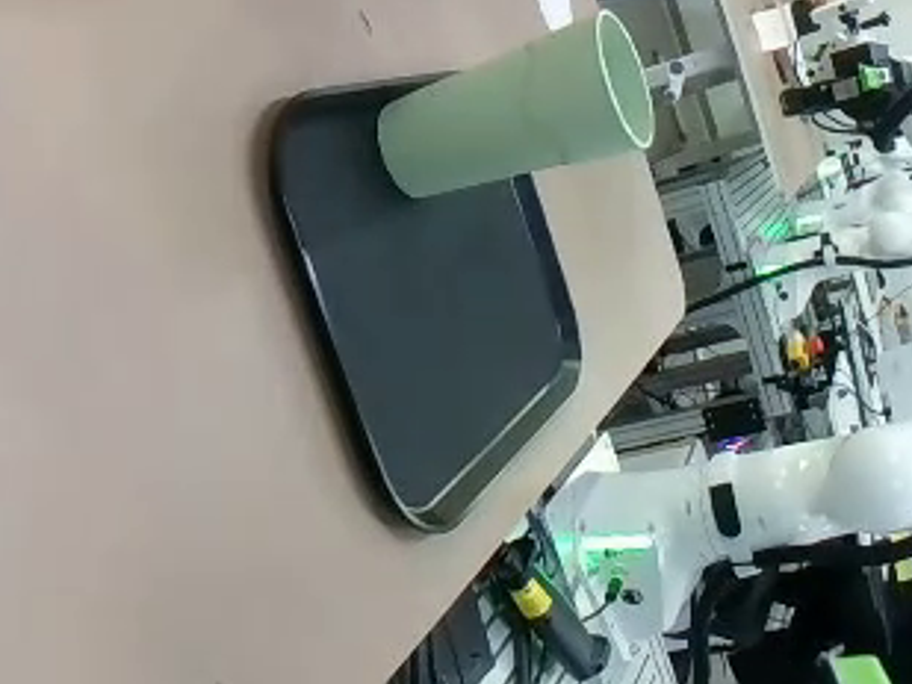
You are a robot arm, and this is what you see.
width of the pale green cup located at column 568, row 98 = 2.8 inches
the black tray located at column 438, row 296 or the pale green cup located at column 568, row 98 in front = the pale green cup
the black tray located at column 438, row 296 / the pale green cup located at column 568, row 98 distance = 6.5 inches
